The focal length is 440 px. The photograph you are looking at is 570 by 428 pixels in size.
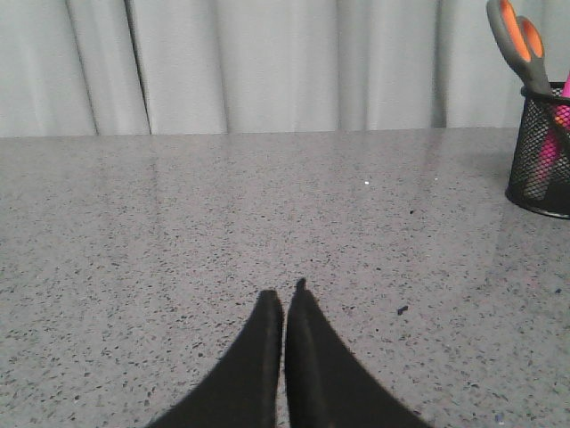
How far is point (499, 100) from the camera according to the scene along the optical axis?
619mm

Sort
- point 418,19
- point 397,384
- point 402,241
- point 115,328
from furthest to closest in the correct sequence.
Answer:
point 418,19, point 402,241, point 115,328, point 397,384

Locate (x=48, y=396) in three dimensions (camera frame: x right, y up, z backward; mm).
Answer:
(-109, -92, -204)

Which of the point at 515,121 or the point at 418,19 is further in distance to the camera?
the point at 515,121

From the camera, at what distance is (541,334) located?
0.767 ft

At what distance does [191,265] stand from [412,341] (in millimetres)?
152

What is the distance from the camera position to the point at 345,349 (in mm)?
83

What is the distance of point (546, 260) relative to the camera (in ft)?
0.985

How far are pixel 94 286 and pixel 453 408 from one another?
218 mm

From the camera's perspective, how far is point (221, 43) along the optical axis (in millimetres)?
603

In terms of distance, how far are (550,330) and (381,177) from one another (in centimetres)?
24.0

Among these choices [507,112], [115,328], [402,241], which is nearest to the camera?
[115,328]

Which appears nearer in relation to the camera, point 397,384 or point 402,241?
point 397,384

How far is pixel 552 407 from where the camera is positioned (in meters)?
0.192

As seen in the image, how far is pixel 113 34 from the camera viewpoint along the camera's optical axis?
1.862ft

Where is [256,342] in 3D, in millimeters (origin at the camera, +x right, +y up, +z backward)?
(-6, -28, -84)

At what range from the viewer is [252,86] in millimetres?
625

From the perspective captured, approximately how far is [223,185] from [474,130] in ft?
1.239

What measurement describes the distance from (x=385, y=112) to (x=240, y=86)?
20.9 centimetres

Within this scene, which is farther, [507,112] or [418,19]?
[507,112]

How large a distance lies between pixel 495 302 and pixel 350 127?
42.3 centimetres

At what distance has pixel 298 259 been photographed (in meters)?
0.307

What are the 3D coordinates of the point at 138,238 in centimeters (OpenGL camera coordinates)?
(-11.4, -3.3, -34.2)
